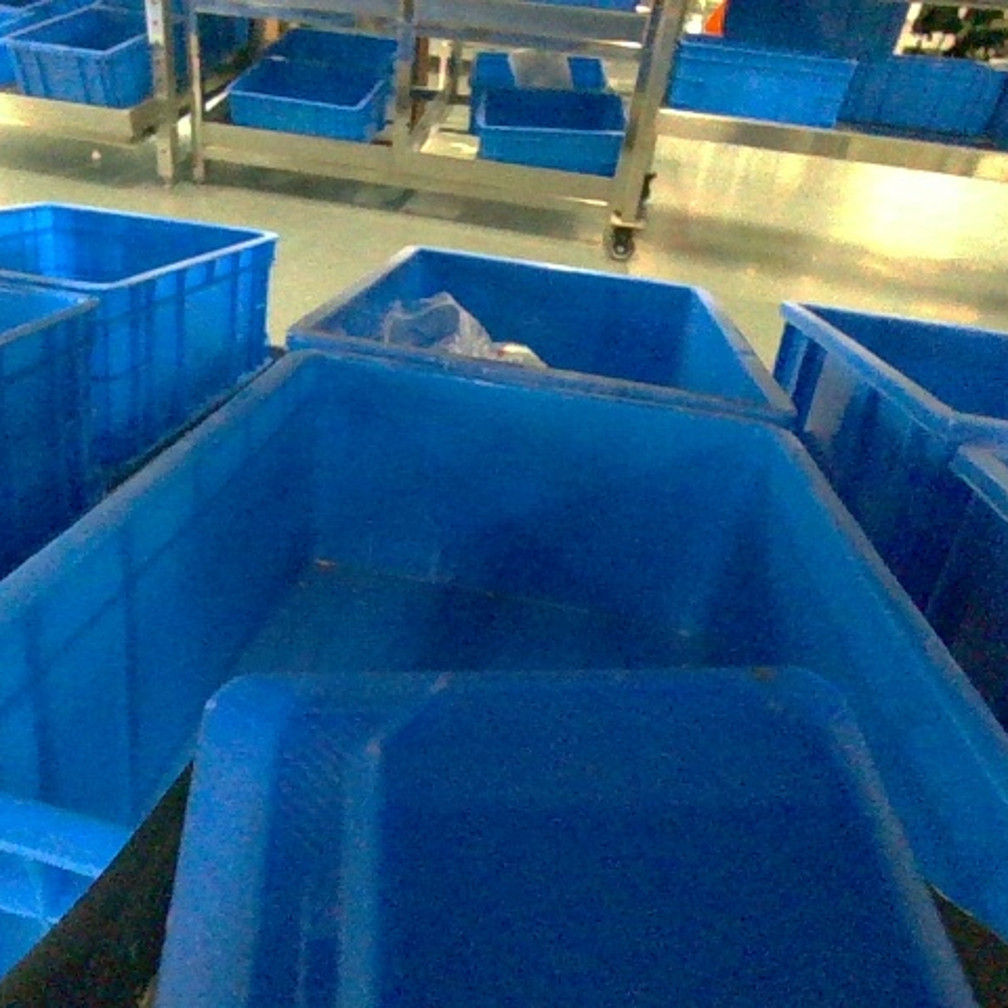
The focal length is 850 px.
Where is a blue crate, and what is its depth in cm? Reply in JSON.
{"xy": [687, 362], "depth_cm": 88.6}
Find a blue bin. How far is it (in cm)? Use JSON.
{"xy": [5, 723], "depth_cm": 26.6}
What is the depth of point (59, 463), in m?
0.615
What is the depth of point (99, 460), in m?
0.697
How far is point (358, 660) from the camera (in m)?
0.531
